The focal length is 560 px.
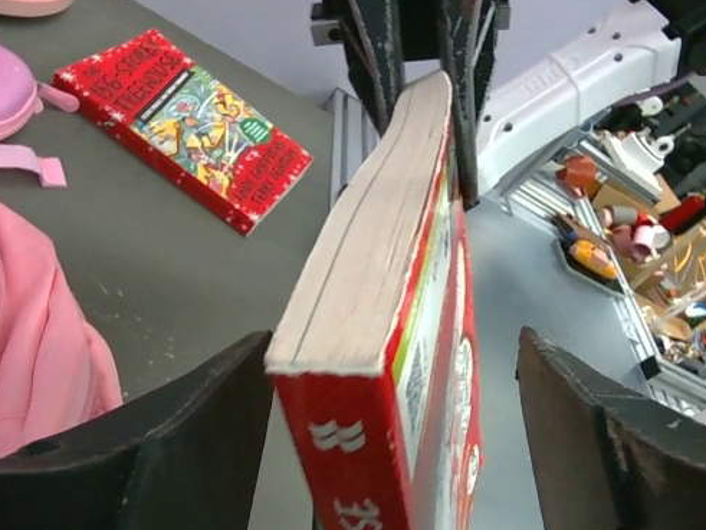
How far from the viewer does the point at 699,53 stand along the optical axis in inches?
16.68

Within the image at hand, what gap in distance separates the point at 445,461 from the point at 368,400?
0.07 meters

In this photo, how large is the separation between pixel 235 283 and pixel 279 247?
0.228 feet

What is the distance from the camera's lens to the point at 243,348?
0.426 ft

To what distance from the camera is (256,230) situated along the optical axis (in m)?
0.51

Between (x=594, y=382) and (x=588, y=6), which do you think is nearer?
(x=594, y=382)

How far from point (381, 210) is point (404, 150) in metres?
0.03

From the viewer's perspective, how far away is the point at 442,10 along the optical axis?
17.0 centimetres

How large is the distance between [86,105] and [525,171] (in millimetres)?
604

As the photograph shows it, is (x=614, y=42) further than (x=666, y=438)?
Yes

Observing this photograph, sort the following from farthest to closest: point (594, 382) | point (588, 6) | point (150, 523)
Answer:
point (588, 6) > point (594, 382) > point (150, 523)

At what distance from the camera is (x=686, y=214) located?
3.33 m

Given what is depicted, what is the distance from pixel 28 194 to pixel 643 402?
417 millimetres

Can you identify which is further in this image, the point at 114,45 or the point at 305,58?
the point at 305,58

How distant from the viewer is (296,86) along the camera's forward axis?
0.77 m

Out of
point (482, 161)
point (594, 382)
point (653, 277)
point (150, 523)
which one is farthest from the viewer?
point (653, 277)

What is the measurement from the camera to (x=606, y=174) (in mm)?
1305

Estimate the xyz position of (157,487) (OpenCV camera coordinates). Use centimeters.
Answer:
(-2.6, 3.0, 7.6)

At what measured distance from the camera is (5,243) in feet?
0.98

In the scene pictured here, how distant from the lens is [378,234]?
0.312 ft

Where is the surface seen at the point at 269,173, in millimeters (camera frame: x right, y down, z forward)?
(-78, -86, 535)

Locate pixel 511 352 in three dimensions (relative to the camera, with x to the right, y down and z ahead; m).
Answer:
(0.177, 0.098, 0.618)

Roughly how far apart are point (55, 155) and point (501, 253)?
0.54 meters
